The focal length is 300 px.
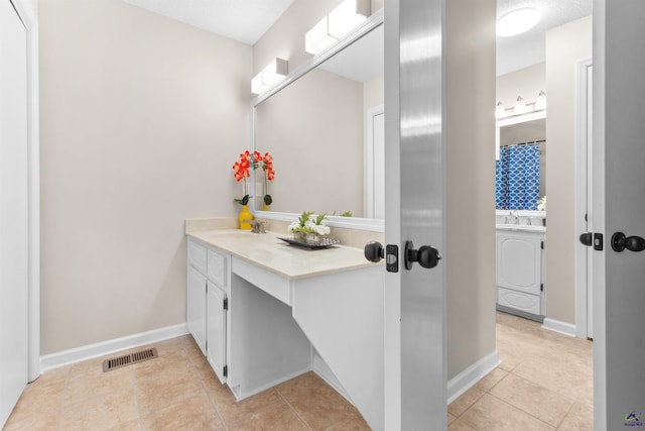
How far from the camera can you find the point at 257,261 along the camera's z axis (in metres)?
1.26

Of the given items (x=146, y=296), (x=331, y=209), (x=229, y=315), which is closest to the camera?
(x=229, y=315)

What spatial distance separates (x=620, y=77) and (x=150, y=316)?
2.75 metres

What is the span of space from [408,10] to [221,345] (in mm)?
1646

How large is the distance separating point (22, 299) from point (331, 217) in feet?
5.83

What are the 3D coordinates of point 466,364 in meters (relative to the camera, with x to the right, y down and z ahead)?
(0.69, 0.72, 1.43)

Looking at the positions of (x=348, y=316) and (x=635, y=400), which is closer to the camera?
(x=635, y=400)

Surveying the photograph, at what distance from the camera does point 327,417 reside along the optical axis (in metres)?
1.43

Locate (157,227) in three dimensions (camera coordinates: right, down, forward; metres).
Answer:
(-1.25, 0.09, 2.25)

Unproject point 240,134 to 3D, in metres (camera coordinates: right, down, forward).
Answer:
(-0.72, -0.71, 2.61)

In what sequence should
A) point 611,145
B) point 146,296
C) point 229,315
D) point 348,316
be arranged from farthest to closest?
1. point 146,296
2. point 229,315
3. point 348,316
4. point 611,145

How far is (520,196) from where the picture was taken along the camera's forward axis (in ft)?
5.42

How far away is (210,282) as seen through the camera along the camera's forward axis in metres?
1.79

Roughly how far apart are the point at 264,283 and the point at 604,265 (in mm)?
1084

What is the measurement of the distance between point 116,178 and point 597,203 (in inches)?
100

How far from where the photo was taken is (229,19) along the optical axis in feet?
7.54

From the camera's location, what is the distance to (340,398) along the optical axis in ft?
5.16

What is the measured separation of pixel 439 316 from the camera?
808mm

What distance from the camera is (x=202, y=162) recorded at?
2.42 metres

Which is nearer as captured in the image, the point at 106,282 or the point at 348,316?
the point at 348,316

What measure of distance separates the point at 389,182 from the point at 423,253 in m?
0.18

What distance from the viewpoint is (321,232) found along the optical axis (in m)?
1.63

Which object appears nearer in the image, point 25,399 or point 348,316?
point 348,316
